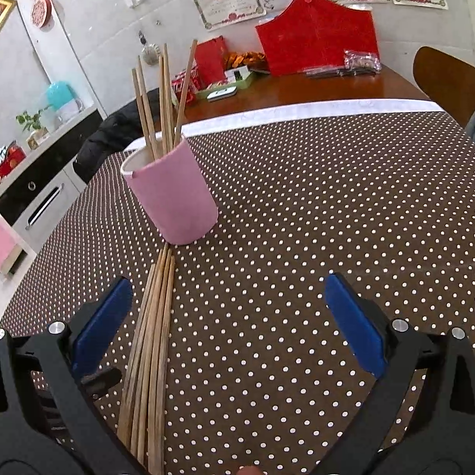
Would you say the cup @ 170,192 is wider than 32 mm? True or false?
True.
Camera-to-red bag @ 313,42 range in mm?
I'd say 614 mm.
